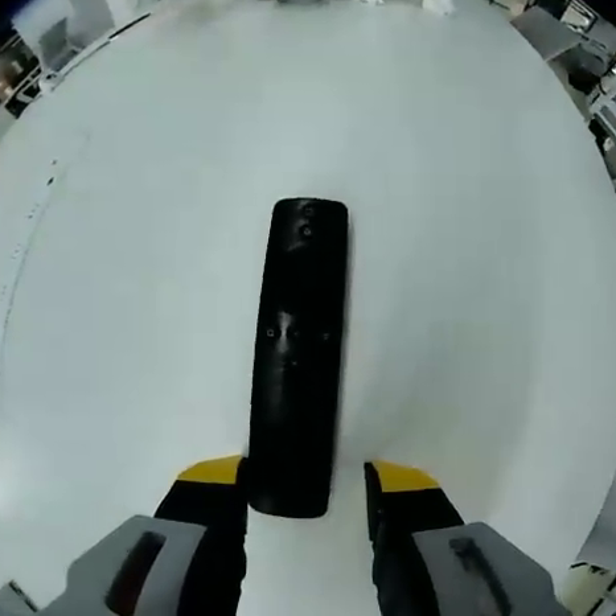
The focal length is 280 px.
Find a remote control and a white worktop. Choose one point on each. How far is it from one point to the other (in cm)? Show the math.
Remote control: pixel (298, 358), depth ~ 10.7 cm
White worktop: pixel (113, 246), depth ~ 14.0 cm
Gap across the image ~ 13.7 cm
Depth gap = 14.0 - 10.7 = 3.3 cm
Straight-line distance = sqrt(gap across the image**2 + depth gap**2) = sqrt(13.7**2 + 3.3**2) = 14.1 cm
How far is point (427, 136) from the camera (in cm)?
14.7
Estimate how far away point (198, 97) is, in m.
0.159
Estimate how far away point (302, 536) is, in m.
0.115
